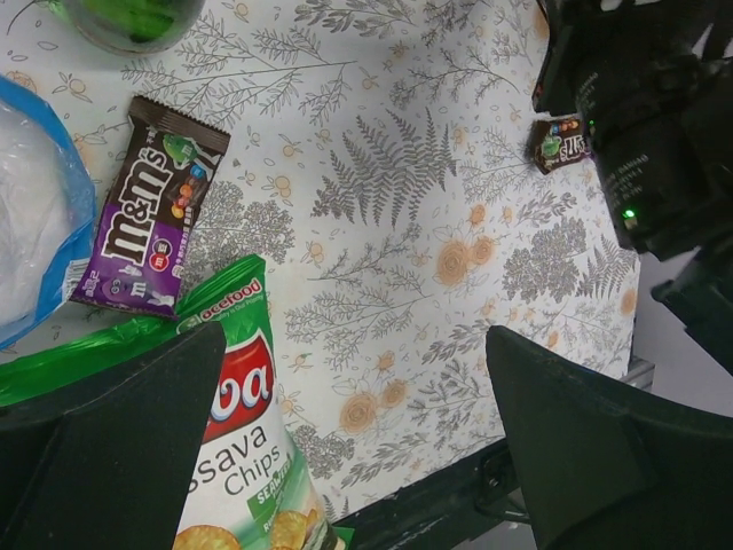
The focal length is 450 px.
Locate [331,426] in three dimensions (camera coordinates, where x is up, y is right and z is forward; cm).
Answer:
(-13.4, -2.4, 40.9)

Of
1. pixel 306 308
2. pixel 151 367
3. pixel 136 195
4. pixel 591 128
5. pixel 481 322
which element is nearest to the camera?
pixel 151 367

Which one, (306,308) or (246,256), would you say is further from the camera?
(306,308)

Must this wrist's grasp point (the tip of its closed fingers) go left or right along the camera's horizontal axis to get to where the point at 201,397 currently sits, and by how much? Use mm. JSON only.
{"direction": "left", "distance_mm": 44}

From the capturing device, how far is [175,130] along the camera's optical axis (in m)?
0.286

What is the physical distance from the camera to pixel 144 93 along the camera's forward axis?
0.920 feet

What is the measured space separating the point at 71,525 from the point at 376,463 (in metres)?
0.407

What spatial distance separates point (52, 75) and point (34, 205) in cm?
14.4

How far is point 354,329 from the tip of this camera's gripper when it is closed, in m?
0.253

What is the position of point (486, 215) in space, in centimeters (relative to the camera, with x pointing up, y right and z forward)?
(6.5, 13.2, 46.1)

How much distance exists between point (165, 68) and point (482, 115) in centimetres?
28.6

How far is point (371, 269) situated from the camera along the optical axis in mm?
399

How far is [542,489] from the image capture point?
105mm

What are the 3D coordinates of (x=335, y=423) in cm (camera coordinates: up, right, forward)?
(-13.2, -2.1, 41.1)

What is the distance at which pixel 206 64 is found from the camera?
29.6 centimetres

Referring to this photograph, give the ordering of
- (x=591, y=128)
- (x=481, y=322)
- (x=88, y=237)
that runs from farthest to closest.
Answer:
(x=481, y=322) > (x=591, y=128) > (x=88, y=237)

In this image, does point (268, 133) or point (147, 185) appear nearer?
point (147, 185)

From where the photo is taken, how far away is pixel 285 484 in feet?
1.017

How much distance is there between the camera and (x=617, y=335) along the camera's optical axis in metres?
0.654

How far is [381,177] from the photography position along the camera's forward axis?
0.385 metres

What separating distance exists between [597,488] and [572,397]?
17 millimetres

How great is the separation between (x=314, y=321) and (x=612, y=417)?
1.026ft

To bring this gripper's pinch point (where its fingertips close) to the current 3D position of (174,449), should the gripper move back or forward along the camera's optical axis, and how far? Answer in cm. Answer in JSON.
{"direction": "back", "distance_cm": 3.8}

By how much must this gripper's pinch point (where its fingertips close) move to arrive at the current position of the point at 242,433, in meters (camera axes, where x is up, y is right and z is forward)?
(-0.077, -0.070, 0.126)

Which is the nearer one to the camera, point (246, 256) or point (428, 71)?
point (246, 256)

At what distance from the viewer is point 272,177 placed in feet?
1.097

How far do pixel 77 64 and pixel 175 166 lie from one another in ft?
0.251
